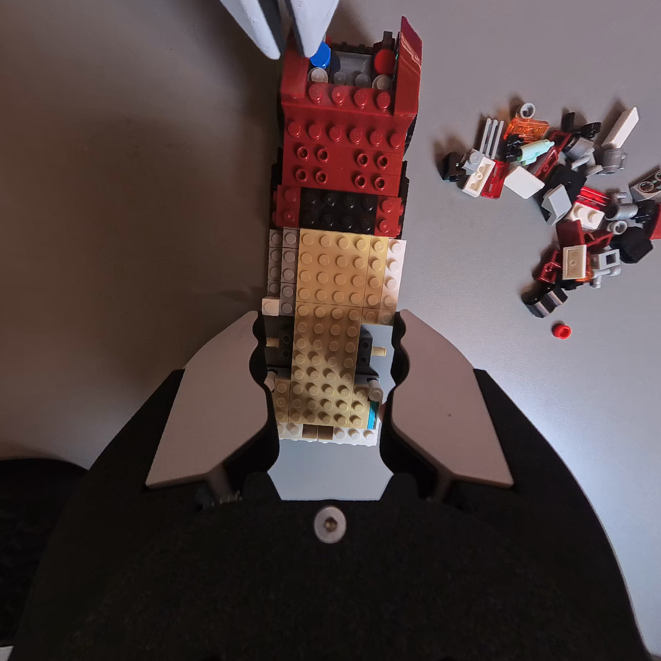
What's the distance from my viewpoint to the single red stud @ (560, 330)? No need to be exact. about 15 cm
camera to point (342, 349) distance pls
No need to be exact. about 14 cm
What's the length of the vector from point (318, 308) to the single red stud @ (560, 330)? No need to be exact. about 13 cm
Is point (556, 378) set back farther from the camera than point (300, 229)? yes
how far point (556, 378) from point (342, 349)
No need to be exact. about 13 cm
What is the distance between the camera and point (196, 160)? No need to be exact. about 13 cm
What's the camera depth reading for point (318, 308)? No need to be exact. about 13 cm
